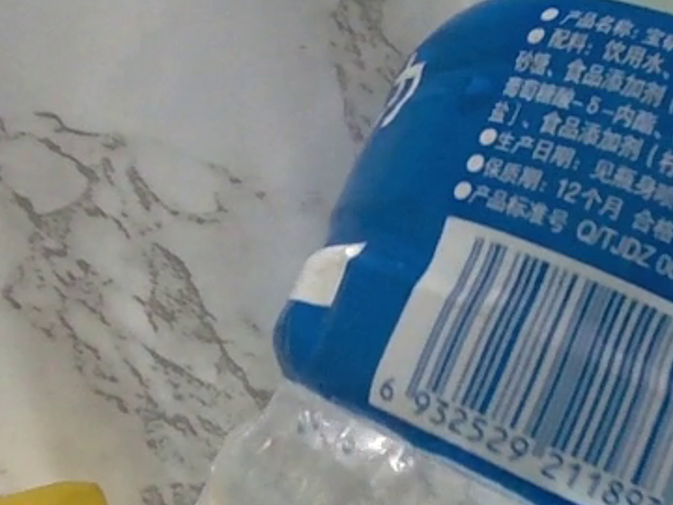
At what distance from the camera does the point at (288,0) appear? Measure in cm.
11.5 cm.

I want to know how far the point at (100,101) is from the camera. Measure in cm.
10.9 cm.

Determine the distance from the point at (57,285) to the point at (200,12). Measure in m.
0.044 m.

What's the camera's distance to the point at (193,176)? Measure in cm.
11.1 cm.

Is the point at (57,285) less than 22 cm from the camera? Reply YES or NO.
YES.

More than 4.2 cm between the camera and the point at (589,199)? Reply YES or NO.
YES.

